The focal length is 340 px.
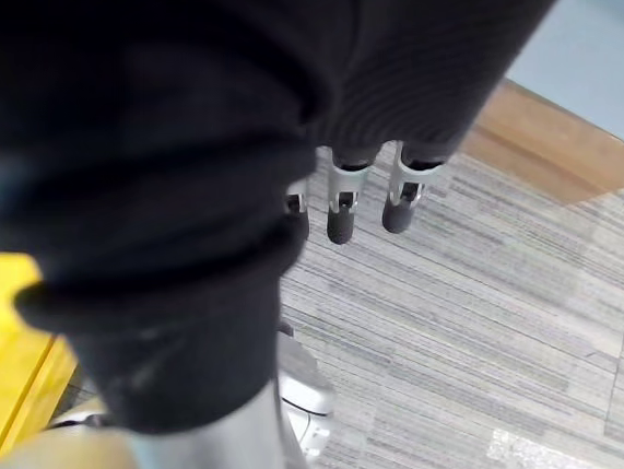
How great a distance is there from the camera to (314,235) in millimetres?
675

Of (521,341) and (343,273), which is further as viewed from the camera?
(521,341)

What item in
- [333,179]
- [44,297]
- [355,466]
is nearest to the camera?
[44,297]

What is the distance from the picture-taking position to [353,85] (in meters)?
0.08

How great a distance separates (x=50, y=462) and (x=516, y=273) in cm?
83.9

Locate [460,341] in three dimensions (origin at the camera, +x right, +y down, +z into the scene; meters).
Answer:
(0.294, 0.214, 0.693)

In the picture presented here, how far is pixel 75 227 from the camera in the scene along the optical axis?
0.05 metres

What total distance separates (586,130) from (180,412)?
0.80 meters

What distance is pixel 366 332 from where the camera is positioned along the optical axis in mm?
657

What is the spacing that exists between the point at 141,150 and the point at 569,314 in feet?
3.06

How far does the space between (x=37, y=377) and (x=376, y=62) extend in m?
0.40

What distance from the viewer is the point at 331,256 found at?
678 millimetres

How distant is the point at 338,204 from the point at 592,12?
0.47 metres

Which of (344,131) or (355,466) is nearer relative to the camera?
(344,131)

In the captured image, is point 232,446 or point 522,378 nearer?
point 232,446

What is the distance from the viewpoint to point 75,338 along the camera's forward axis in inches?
2.04

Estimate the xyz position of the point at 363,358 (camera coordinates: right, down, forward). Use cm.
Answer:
(9.7, 23.4, 64.5)

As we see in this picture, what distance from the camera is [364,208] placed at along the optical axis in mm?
717

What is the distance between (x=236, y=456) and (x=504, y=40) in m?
0.10

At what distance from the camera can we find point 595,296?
2.584 feet

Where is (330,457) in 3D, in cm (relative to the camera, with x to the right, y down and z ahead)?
(3.3, 39.9, 59.4)

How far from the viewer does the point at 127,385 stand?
5.7 cm

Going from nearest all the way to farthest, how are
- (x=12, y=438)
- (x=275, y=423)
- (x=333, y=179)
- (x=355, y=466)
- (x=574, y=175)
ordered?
(x=275, y=423) → (x=333, y=179) → (x=12, y=438) → (x=355, y=466) → (x=574, y=175)
